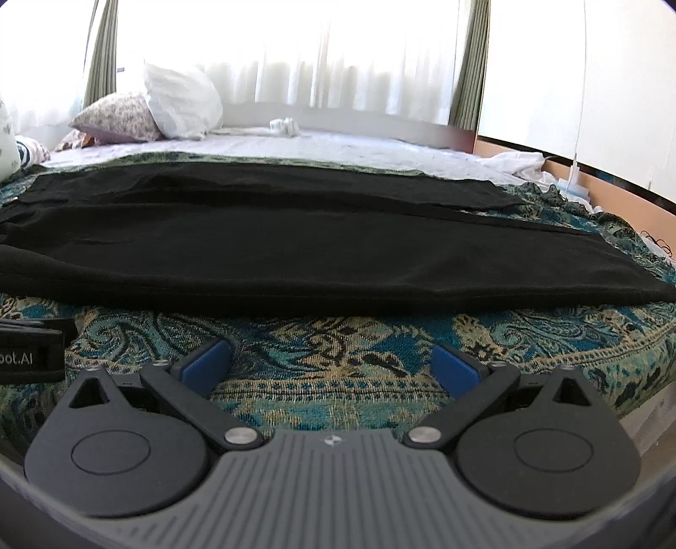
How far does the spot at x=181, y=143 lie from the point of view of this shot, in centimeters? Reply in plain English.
Looking through the camera, the spot at x=181, y=143 is about 87.2 cm away.
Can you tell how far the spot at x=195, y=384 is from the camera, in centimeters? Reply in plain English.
Measured from the camera, the spot at x=195, y=384 is 9.5 cm away.
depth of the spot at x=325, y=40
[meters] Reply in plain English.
Measured from the camera, the spot at x=325, y=40 is 1.389 m away.
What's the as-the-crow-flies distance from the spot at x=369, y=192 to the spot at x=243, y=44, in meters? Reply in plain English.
The 3D distance between the spot at x=369, y=192 and the spot at x=243, y=44 comes to 1.564 m.
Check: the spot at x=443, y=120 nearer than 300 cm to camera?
Yes.
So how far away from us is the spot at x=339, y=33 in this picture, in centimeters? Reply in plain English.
The estimated depth of the spot at x=339, y=33 from the camera is 138.5 cm.
